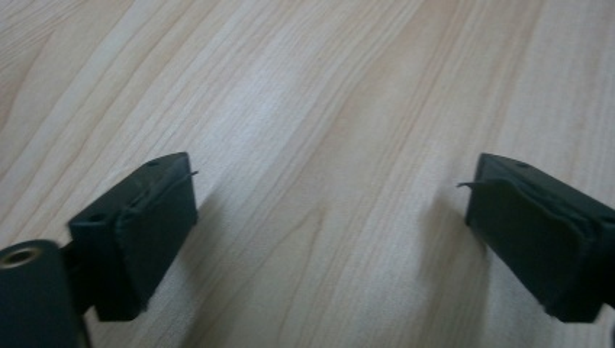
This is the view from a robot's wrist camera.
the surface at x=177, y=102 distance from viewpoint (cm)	11.7
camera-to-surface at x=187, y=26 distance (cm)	13.3
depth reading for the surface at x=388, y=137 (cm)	11.2
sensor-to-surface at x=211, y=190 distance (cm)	10.3
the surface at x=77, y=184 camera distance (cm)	10.3
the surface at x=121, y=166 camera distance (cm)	10.6
